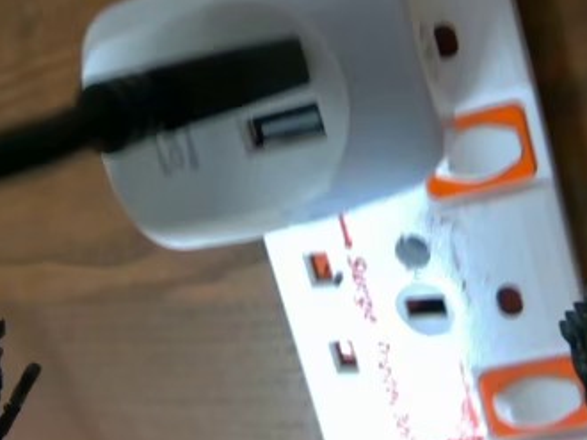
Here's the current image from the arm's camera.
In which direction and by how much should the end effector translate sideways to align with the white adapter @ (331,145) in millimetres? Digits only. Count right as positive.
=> +11
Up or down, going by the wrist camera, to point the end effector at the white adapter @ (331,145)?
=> up
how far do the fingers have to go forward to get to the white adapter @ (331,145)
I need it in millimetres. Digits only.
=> 11
